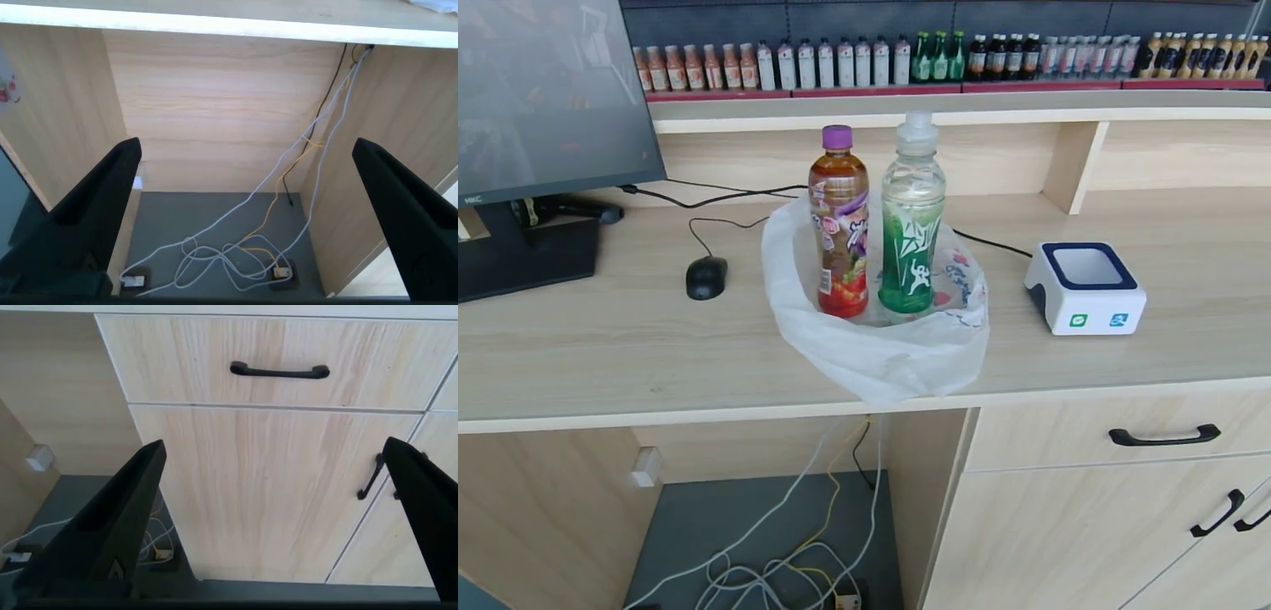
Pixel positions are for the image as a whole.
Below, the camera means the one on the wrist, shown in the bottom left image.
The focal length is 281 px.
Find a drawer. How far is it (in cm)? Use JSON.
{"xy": [197, 356], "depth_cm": 36.8}
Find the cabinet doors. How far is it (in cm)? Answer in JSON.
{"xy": [266, 493], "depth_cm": 62.0}
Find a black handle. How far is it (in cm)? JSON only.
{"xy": [280, 374], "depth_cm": 37.4}
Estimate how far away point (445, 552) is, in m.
0.08
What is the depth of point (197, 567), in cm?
97.3
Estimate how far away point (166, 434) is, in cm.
47.5
